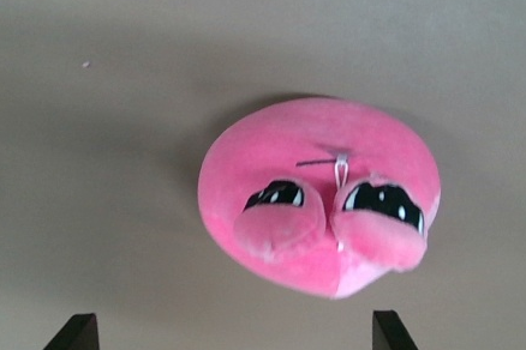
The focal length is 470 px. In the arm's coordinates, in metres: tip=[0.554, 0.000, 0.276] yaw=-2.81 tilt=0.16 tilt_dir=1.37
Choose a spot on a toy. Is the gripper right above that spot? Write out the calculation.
Toy: pixel (318, 188)
Where the gripper would land: (260, 212)
Offset right in the image ~ 0.034 m
Offset up in the image ~ 0.002 m
Image right, in the arm's axes = (cos(yaw), sin(yaw)) = (cos(-2.81), sin(-2.81)) = (-0.946, -0.326)
Image up, in the arm's axes = (-sin(yaw), cos(yaw)) = (0.326, -0.946)
Move = offset right * image right + offset up * image up = 0.034 * (-0.946, -0.326) + 0.002 * (0.326, -0.946) = (-0.032, -0.013) m
Target = tip + move = (0.554, 0.000) + (-0.032, -0.013) = (0.522, -0.013) m
Length of the move = sqrt((-0.032)**2 + (-0.013)**2) = 0.035 m
Lined up (within 0.02 m)? 0.035 >= 0.02, so no
